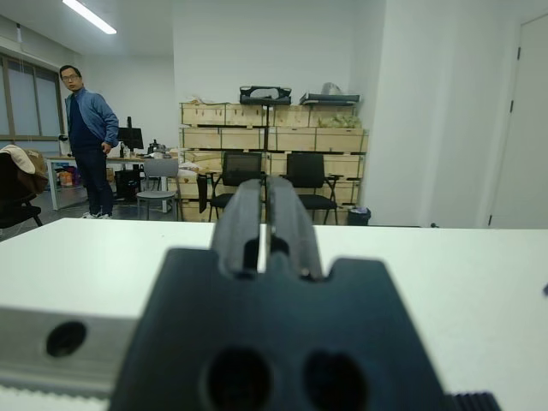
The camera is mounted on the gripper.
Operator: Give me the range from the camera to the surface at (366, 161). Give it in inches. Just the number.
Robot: 98.7
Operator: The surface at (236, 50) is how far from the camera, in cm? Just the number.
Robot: 292.8
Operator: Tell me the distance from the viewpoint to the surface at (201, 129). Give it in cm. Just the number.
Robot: 282.0
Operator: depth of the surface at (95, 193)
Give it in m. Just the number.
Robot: 2.590
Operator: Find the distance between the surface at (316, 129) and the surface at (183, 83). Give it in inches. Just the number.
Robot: 67.1
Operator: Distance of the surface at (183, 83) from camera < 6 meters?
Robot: yes
